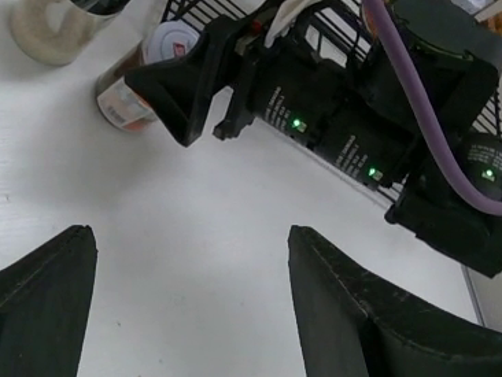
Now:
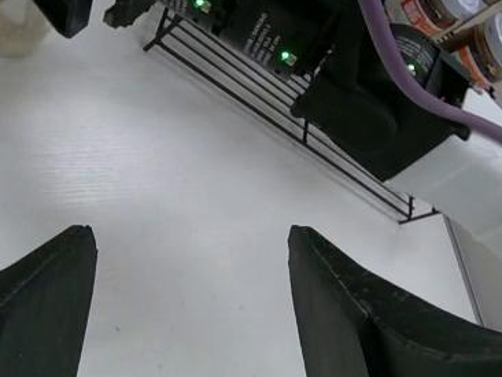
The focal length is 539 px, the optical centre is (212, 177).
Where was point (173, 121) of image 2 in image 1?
hidden
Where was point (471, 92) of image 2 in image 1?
moved
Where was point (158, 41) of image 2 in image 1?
hidden
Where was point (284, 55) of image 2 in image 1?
moved
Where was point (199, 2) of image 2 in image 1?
moved
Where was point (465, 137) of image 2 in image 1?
moved
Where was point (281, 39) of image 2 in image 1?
moved
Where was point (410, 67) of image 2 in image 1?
moved
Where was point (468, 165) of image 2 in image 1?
moved
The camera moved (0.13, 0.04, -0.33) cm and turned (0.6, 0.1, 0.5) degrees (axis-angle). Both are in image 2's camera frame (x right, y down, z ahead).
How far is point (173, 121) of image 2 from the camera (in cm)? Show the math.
Same point in image 1: hidden, so can't triangulate
Depth ≈ 52.5 cm
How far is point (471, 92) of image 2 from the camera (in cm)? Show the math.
Same point in image 1: it moved, so can't triangulate
Depth ≈ 30.5 cm
